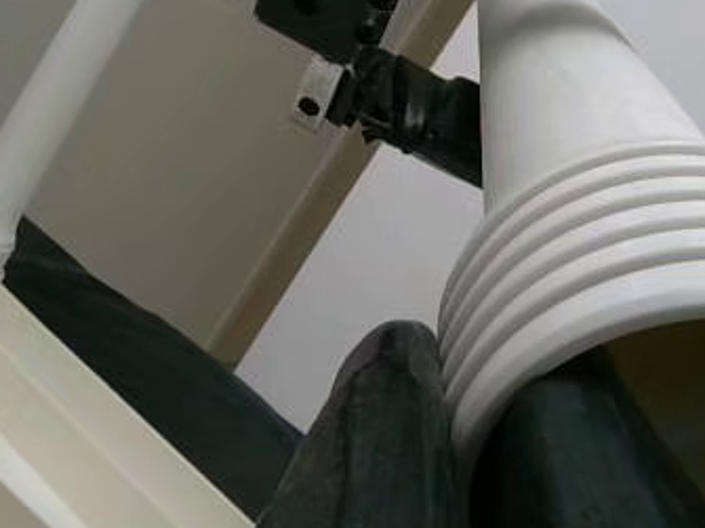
* **depth reading for the spot at <291, 5> (cm):** 16.7
* **point-to-point distance the spot at <369, 493>–the spot at <691, 238> (cm):** 3.1
* **sensor-to-spot at <285, 19> distance (cm):** 17.0
* **depth reading for the spot at <691, 238> (cm):** 6.5
* **the spot at <600, 396> distance to camera (cm):** 6.2
* **depth to the spot at <609, 184> (cm):** 7.6
* **the spot at <369, 493> z distance from camera (cm):** 6.1
